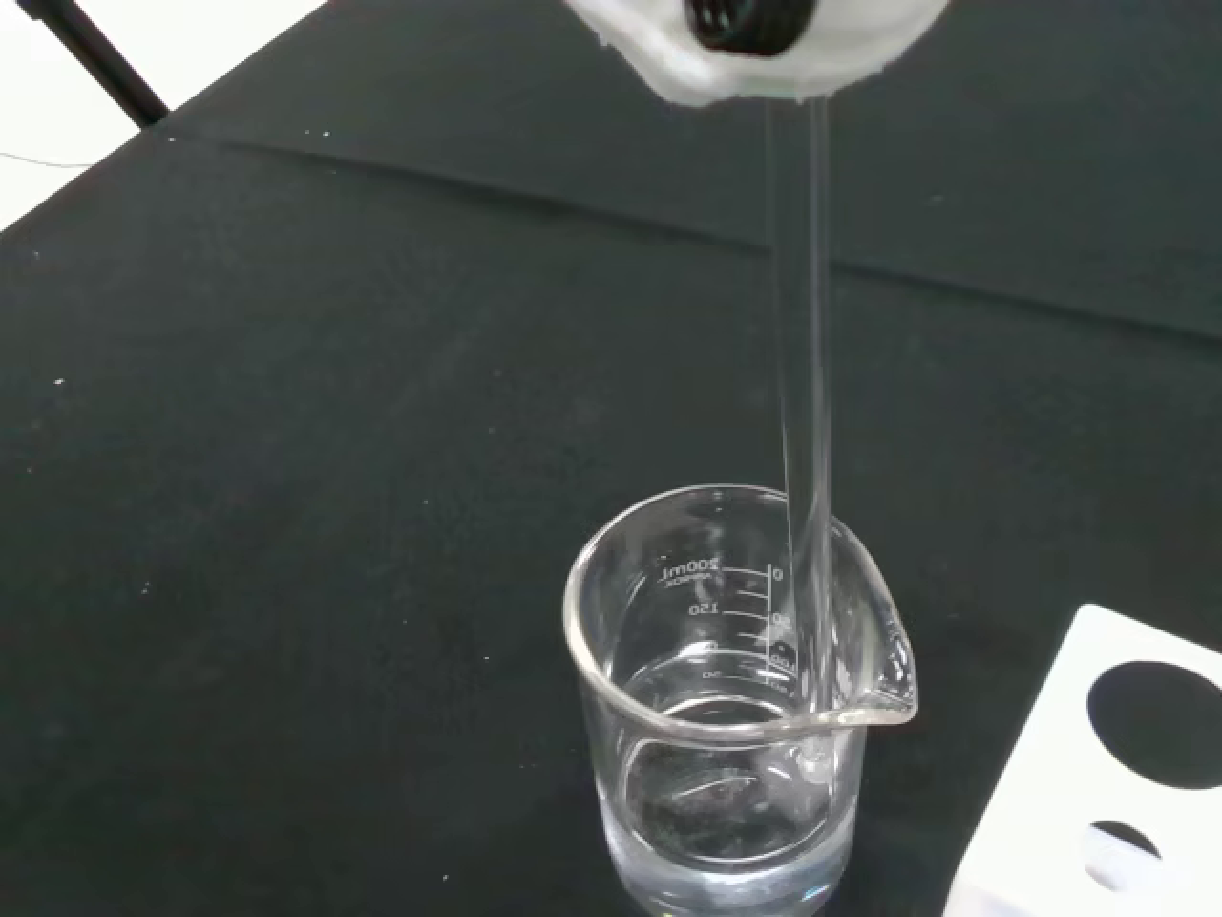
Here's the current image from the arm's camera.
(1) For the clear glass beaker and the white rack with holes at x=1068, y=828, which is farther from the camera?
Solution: the clear glass beaker
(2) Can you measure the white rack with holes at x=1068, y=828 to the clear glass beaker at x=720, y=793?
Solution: about 2.9 inches
